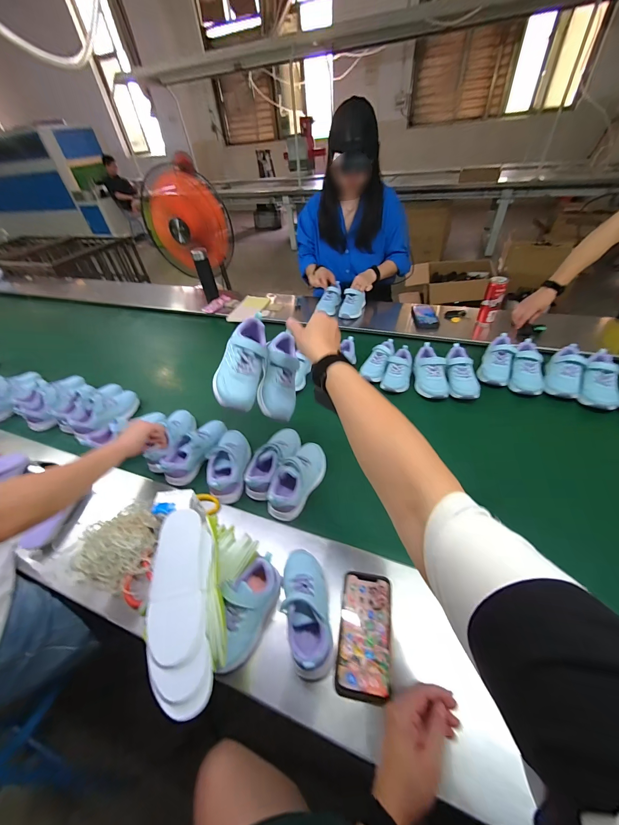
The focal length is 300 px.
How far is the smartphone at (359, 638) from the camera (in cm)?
44.6
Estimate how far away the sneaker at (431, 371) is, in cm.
87.5
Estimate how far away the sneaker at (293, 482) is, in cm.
64.5
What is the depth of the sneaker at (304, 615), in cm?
44.7
